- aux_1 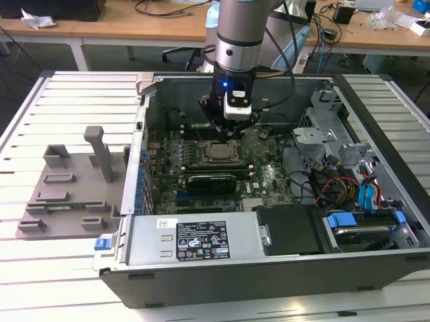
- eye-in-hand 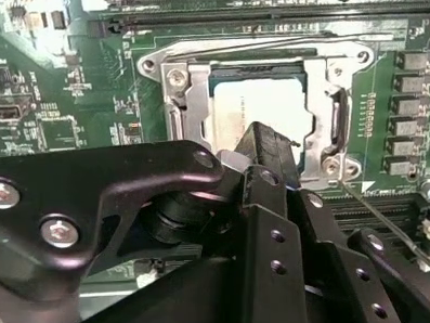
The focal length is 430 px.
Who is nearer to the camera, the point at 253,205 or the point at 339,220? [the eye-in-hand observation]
point at 253,205
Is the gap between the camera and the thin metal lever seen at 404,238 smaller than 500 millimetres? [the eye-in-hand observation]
Yes
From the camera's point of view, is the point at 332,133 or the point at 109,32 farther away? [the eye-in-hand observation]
point at 332,133
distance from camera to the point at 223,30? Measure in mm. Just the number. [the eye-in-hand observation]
185
